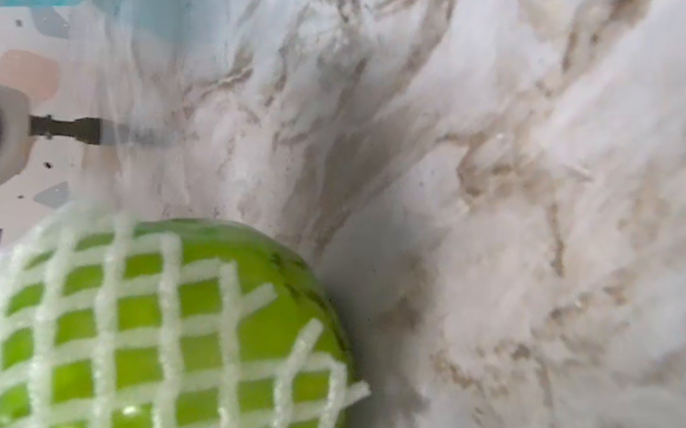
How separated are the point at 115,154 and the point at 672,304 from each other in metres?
0.37

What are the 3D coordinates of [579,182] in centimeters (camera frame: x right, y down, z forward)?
(3.6, -0.4, 8.6)

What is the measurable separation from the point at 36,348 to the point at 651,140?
0.10m

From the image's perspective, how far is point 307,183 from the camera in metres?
0.16

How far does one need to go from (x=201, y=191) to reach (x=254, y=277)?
137 millimetres

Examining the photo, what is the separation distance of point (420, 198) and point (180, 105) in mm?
175

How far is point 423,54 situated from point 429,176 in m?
0.02

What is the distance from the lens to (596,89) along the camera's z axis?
0.275ft

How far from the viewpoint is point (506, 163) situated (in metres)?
0.10

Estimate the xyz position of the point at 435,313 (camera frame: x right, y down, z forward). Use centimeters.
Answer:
(1.9, 1.8, 11.5)

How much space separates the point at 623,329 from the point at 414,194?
0.176ft

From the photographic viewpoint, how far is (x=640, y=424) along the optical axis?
0.244 feet

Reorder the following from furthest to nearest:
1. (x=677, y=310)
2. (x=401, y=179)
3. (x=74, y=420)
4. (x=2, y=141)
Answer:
(x=2, y=141) > (x=401, y=179) > (x=74, y=420) > (x=677, y=310)

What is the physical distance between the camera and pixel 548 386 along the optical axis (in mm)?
89

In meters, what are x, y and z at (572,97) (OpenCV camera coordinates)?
(0.035, -0.016, 0.088)

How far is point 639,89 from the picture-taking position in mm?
78

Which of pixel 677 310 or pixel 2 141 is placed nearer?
pixel 677 310

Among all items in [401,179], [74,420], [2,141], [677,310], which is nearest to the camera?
[677,310]

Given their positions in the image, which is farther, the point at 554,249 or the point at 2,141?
the point at 2,141

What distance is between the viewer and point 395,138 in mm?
128

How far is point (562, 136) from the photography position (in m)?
0.09

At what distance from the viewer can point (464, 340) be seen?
0.11 metres

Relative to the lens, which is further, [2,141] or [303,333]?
[2,141]
